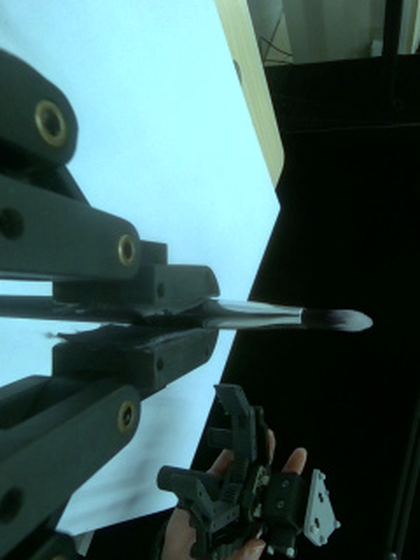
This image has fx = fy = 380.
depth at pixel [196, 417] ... 0.549 m
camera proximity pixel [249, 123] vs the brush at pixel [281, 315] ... the brush at pixel [281, 315]
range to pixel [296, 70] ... 1.313 m
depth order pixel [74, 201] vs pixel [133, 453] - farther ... pixel [133, 453]
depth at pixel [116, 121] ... 0.285 m
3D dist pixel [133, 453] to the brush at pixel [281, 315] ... 0.386 m
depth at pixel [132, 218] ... 0.327 m
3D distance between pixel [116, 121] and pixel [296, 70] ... 1.254 m
